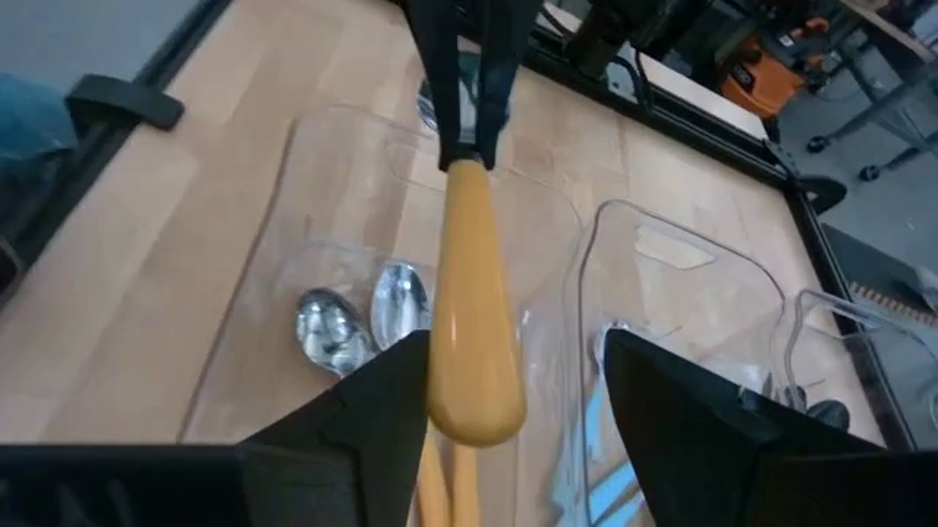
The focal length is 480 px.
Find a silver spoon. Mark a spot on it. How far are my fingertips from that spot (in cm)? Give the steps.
Where the fingertips would meet: pixel (518, 346), depth ≈ 10.9 cm
Silver spoon: pixel (333, 337), depth ≈ 28.4 cm
Ahead = object depth - fingertip depth = 28.4 - 10.9 = 17.5 cm
Right of the fingertips ≈ -9.4 cm
Down from the fingertips ≈ 2.5 cm
Distance = √(ahead² + right² + down²) = √(17.5² + (-9.4)² + 2.5²) = 20.0 cm
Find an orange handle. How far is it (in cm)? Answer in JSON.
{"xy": [477, 393], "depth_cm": 8.8}
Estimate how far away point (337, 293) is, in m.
0.307
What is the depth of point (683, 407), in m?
0.073
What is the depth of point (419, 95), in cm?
43.6
